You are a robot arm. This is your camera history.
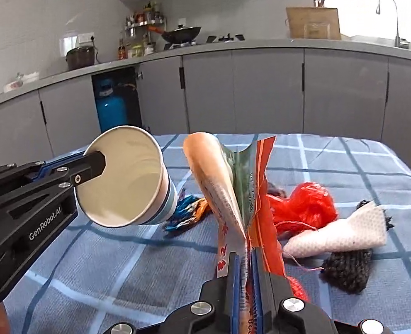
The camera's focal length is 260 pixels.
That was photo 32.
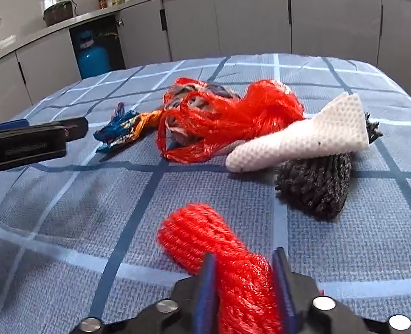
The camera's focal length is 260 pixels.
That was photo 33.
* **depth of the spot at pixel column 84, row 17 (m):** 1.38
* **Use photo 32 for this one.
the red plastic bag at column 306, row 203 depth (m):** 0.27
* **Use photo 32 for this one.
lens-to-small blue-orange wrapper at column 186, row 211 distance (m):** 0.32
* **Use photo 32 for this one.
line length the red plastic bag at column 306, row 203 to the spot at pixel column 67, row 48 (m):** 2.27
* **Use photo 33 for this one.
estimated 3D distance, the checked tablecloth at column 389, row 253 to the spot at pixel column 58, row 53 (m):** 1.80
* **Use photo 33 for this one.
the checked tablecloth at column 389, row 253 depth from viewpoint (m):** 0.12
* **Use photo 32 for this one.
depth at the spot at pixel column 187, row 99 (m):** 1.71
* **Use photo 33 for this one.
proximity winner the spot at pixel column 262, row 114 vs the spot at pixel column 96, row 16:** spot at pixel column 262, row 114
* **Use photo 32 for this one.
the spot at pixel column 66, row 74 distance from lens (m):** 1.39
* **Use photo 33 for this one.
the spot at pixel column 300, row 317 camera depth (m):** 0.07
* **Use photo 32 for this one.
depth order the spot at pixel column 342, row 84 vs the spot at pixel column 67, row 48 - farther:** spot at pixel column 67, row 48
